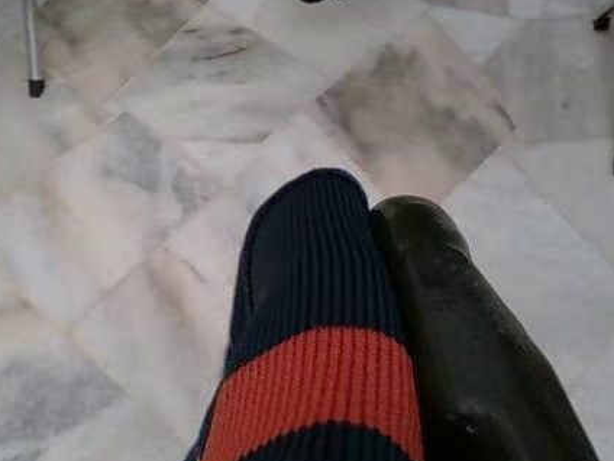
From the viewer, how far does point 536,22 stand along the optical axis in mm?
1195

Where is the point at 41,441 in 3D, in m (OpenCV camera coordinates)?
(-0.363, 0.288, 0.768)

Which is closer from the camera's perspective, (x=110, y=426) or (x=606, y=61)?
(x=110, y=426)

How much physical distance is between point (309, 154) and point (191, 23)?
405mm

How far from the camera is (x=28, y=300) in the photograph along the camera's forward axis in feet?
2.836

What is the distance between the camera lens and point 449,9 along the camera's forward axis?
3.969ft

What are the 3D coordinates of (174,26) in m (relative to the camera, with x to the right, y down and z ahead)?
(-0.267, -0.409, 1.170)

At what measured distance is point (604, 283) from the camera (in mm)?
914

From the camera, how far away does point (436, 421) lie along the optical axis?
0.065 m

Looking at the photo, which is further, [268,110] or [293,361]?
[268,110]

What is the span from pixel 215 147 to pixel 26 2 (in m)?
0.413

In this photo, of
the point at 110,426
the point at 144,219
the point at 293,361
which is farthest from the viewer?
the point at 144,219

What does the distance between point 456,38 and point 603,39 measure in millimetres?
282

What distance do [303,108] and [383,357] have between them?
103.2cm

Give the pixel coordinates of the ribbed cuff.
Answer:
(313,381)

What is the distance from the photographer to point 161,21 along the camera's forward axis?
118.0cm

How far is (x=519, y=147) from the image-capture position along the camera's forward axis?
1.034 meters

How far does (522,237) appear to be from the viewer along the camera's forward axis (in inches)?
37.26
